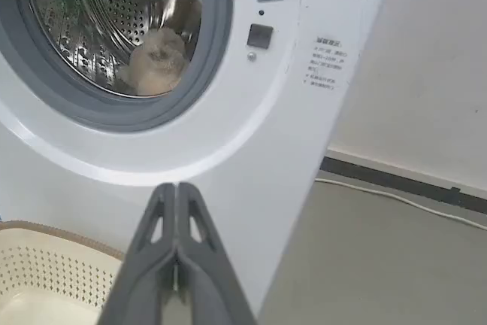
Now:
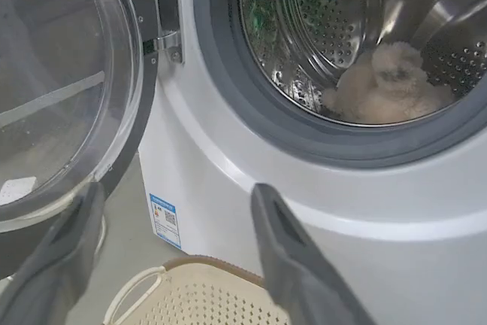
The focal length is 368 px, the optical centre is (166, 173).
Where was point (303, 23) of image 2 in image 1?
[104, 4]
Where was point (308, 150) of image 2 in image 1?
[91, 118]
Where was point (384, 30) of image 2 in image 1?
[165, 15]
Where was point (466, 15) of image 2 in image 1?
hidden
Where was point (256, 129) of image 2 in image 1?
[48, 101]
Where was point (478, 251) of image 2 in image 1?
[206, 186]
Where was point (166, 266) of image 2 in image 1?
out of view
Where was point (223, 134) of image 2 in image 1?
[21, 106]
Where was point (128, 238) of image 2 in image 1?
out of view
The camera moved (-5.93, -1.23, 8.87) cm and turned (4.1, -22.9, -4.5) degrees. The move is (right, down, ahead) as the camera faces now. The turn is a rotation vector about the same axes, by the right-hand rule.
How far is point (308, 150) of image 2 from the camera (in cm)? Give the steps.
Same point in image 1: (91, 118)
Lens distortion: small
Without the rotation = (91, 118) rotated by (-4.1, 22.9, 4.5) degrees = (244, 145)
Shift in x = 244 - 308 = -64 px
Pixels from centre = 244 - 166 = 78 px
Depth = (focal length · move right - pixels from centre · move ahead) / shift = (368 · (-5.93) - 78 · 8.87) / (-64) = (-2182.24 - 691.86) / (-64) = -2874.1 / (-64) = 44.9 cm
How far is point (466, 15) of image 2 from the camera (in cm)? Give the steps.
Same point in image 1: hidden, so can't triangulate
Depth by eye ≈ 55.3 cm
